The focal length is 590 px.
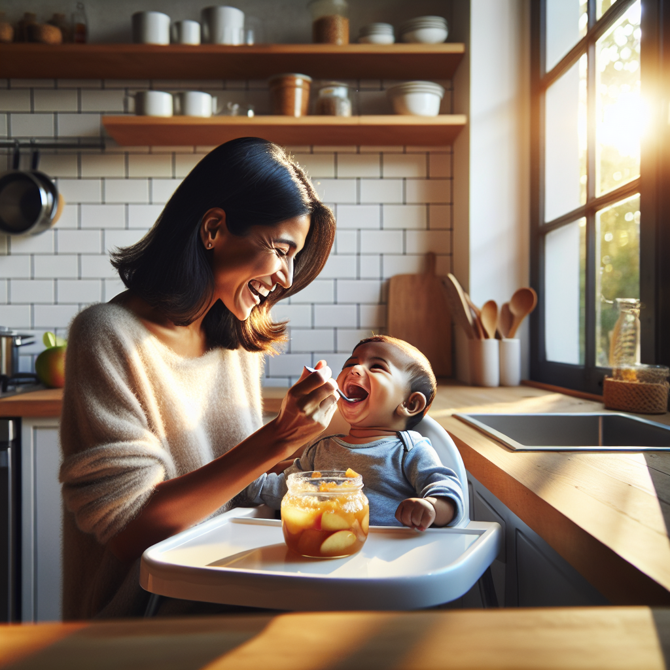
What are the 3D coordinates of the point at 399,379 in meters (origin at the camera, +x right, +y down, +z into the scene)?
(0.13, 0.09, 1.20)

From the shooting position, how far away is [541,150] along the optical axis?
2590 millimetres

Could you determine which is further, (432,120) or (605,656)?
(432,120)

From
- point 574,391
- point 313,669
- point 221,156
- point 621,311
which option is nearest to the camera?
point 313,669

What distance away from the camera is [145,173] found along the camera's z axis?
2.83 metres

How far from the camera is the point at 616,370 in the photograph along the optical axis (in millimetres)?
1686

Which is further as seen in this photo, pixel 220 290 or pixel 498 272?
pixel 498 272

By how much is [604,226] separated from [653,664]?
202 centimetres

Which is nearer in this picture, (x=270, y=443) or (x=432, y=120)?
(x=270, y=443)

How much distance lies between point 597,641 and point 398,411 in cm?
81

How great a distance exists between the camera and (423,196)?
2.87 m

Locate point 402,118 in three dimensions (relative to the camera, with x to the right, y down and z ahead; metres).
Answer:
(0.29, -0.93, 2.54)

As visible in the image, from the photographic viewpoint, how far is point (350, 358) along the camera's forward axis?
1.25 metres

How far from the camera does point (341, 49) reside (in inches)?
99.3

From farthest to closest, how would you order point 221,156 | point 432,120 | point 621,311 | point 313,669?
point 432,120 → point 621,311 → point 221,156 → point 313,669

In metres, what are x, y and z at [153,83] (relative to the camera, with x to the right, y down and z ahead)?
(-0.87, -1.21, 2.82)

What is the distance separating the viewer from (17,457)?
6.96 ft

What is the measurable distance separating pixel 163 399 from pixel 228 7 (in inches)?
82.9

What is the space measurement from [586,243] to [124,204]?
207 centimetres

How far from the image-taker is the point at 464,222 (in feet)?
8.86

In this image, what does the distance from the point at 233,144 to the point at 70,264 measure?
6.45 feet

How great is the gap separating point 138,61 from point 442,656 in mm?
2827

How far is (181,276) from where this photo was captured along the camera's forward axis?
1.18m
